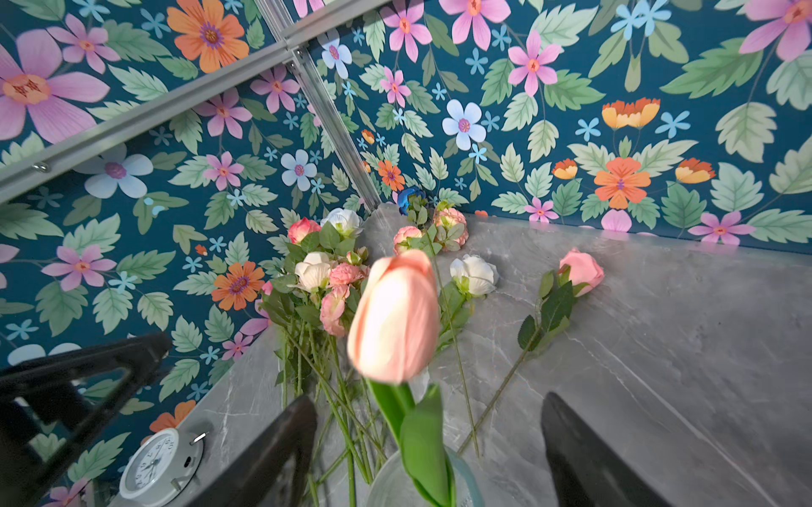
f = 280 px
Relative to the gripper, the blue bloom seen at (672, 124) is on the right.
From the end effector fingertips to the pink rose seen at (585, 270) it is 0.369m.
For the arm to point straight at the blue bloom seen at (672, 124), its up/down shift in the gripper's own frame is 0.058m up.
The approach-axis offset between the TCP and the blue bloom seen at (672, 124) is 0.319m.
